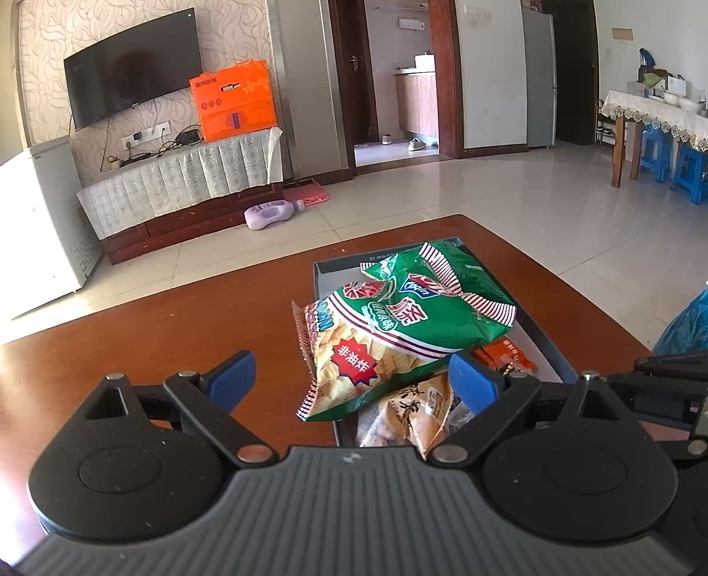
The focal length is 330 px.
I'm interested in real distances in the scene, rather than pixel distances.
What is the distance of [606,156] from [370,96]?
8.781 feet

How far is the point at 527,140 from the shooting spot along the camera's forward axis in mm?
2647

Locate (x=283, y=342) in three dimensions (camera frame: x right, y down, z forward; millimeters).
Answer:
(-70, 66, 319)

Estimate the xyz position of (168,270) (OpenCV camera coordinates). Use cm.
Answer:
(-93.4, -2.7, 146.6)

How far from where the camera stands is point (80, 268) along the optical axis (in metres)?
1.417

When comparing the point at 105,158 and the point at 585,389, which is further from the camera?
the point at 105,158

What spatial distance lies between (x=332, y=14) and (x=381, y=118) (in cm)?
177.6

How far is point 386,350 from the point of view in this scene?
174 mm

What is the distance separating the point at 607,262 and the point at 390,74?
303.8cm

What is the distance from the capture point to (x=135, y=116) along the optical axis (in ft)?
5.205

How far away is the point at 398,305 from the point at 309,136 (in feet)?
6.898

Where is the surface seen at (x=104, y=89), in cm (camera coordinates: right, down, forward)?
(-156.6, -117.4, 134.4)

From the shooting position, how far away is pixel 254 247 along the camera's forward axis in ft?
5.058

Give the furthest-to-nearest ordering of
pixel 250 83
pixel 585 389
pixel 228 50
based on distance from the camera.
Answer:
1. pixel 228 50
2. pixel 250 83
3. pixel 585 389

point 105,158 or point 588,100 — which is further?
point 588,100

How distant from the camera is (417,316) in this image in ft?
0.603

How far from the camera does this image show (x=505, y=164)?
2.317 metres

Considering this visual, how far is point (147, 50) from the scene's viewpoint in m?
1.342

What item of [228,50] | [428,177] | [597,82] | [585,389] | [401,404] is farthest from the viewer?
[597,82]

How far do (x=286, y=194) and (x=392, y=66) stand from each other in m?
2.264

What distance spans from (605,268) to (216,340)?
4.607ft

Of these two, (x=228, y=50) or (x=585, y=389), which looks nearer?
(x=585, y=389)

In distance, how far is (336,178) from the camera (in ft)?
7.374
